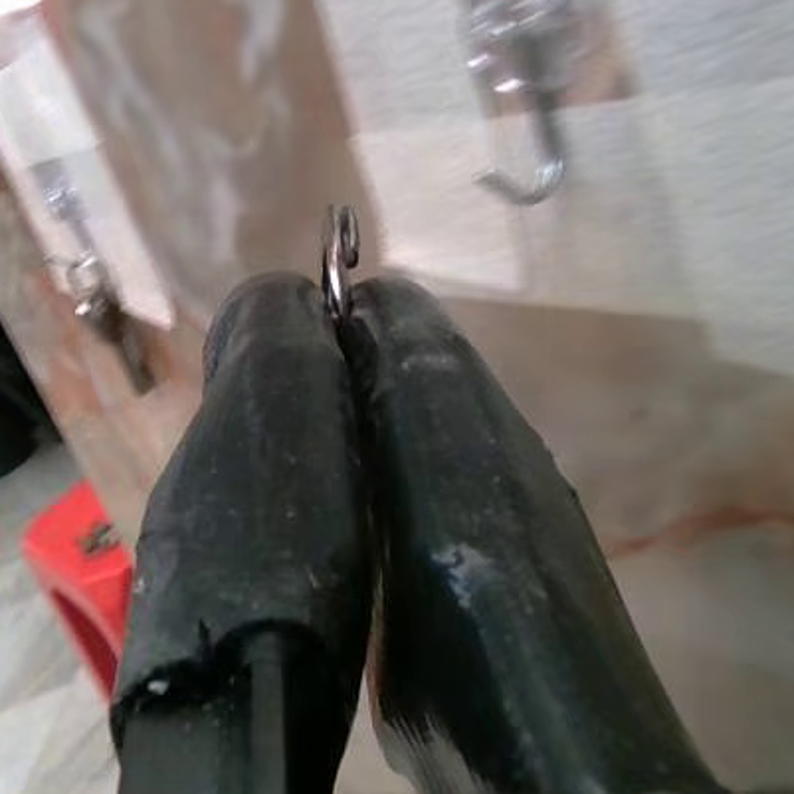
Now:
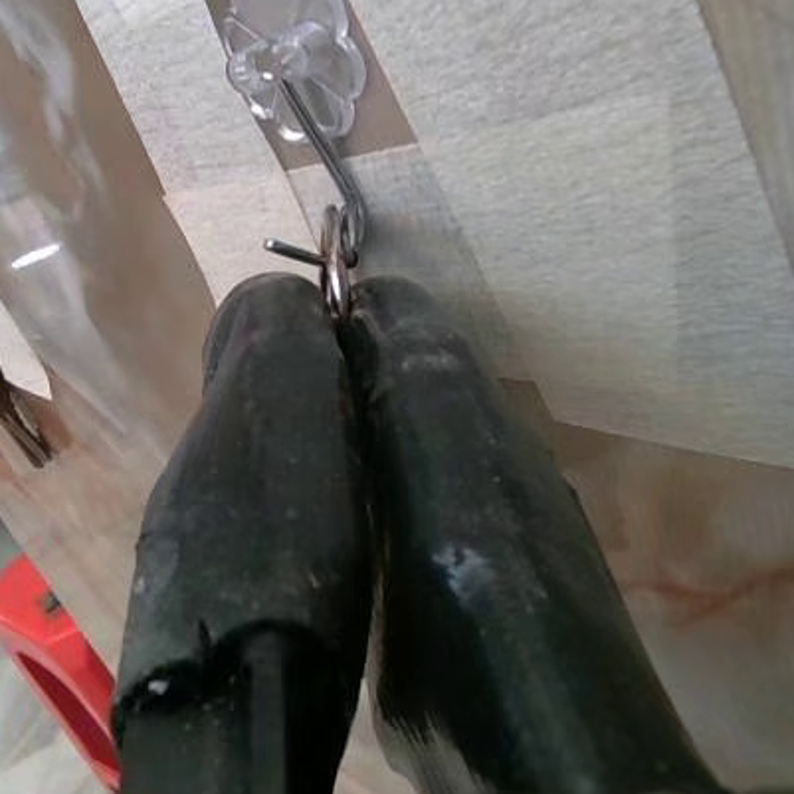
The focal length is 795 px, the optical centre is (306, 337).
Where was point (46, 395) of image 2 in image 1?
[166, 324]
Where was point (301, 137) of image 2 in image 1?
[512, 89]
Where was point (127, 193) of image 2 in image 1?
[311, 132]
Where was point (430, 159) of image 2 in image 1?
[644, 114]
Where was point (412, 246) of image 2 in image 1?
[604, 193]
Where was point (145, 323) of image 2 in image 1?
[296, 257]
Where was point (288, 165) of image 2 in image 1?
[491, 113]
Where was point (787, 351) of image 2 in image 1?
out of view
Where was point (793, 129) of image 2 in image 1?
out of view
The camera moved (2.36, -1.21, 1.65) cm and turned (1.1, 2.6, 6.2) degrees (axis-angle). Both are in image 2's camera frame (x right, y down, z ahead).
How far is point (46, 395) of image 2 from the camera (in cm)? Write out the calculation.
Match in image 1: (166, 324)
Lens distortion: small
With the camera's turn undone = (166, 324) rotated by (-1.1, -2.6, -6.2) degrees = (129, 356)
Shift in x = 129 − 46 = 83 px
Pixels from centre = 129 − 306 = -177 px
Depth = (focal length × move right − pixels from centre × move ahead) ÷ shift = (795 × 2.36 − (-177) × 1.65) ÷ 83 = (1876.2 − (-292.05)) ÷ 83 = 2168.25 ÷ 83 = 26.1 cm
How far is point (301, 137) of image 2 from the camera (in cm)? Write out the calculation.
Match in image 1: (512, 89)
Lens distortion: small
With the camera's turn undone = (512, 89) rotated by (-1.1, -2.6, -6.2) degrees = (446, 89)
Shift in x = 446 − 301 = 145 px
Pixels from centre = 446 − 306 = 140 px
Depth = (focal length × move right − pixels from centre × move ahead) ÷ shift = (795 × 2.36 − 140 × 1.65) ÷ 145 = (1876.2 − 231) ÷ 145 = 1645.2 ÷ 145 = 11.3 cm
